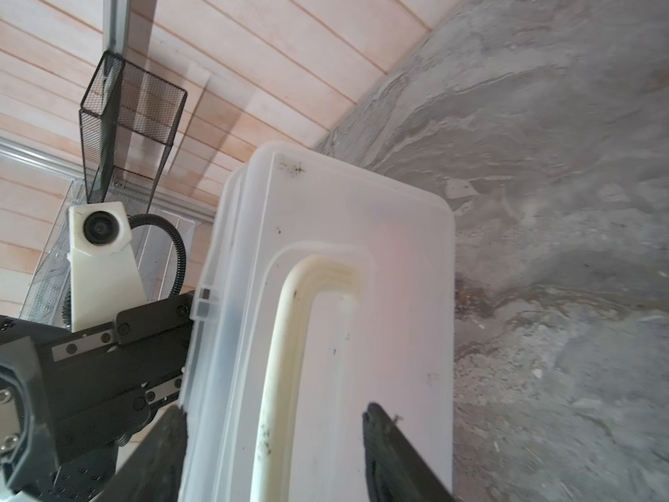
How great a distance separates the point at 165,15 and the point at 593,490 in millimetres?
641

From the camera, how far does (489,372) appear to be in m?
0.271

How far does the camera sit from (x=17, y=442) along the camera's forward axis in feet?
0.396

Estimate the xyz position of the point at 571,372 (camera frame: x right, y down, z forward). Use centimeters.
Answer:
(14.7, 7.3, 23.7)

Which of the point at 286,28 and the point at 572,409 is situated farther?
the point at 286,28

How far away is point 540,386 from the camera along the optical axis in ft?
0.809

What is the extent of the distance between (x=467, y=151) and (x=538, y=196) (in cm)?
8.4

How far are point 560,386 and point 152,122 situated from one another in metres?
0.700

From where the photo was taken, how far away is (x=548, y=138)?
28.5cm

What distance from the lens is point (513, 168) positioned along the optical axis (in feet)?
0.983

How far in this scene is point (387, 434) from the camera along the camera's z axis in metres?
0.083

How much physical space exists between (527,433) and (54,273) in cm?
82.3

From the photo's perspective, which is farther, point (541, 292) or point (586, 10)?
point (586, 10)

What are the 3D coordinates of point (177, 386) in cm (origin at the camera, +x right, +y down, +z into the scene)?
(-10.8, 8.7, 19.6)

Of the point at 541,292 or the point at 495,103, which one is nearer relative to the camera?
the point at 541,292

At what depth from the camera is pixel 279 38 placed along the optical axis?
45.6 cm

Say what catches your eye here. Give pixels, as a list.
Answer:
- white loop handle [281, 357]

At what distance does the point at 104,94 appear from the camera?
1.339ft
